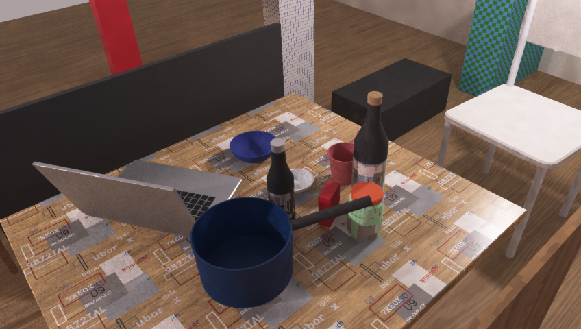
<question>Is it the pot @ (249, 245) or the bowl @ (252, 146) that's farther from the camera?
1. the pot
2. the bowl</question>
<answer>2.</answer>
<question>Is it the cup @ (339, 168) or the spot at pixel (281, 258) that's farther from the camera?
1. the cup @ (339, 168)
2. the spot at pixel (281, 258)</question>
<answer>1.</answer>
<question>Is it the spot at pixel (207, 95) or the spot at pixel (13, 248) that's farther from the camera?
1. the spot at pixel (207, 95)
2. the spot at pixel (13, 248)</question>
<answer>1.</answer>
